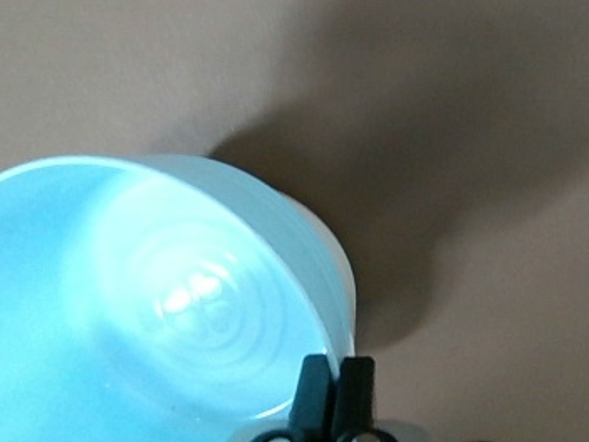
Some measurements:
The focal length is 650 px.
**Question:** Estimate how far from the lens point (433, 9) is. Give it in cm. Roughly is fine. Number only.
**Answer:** 23

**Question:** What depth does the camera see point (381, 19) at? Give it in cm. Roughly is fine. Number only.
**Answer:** 24

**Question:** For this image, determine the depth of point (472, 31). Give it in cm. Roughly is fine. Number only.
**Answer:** 23

